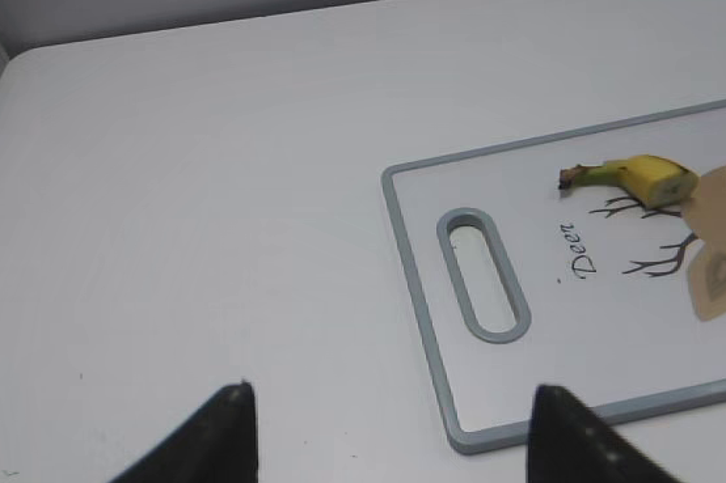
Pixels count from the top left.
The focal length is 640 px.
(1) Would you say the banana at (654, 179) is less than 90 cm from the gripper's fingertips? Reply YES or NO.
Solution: YES
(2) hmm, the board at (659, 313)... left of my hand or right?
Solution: For the board at (659, 313), it's right.
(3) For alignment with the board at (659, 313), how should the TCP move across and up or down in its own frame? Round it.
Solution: It's 16 cm right and 9 cm down in the gripper's frame.
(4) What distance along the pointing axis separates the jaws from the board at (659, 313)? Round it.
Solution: Roughly 25 cm ahead of the tips.
